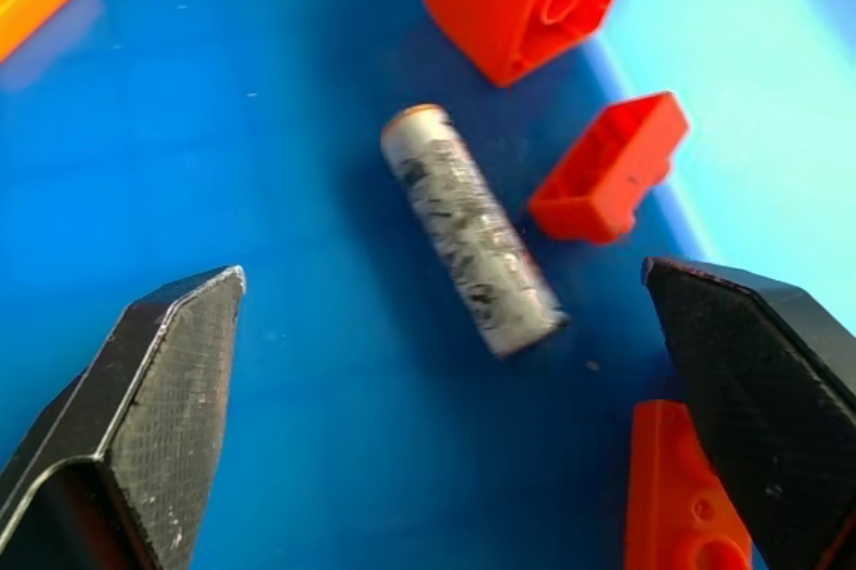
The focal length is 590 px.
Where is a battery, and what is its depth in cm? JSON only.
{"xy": [470, 230], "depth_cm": 10.6}
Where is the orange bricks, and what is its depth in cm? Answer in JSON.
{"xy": [607, 168], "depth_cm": 10.8}
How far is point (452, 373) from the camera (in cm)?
10.9
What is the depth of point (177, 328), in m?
0.075
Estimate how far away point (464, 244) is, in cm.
10.6
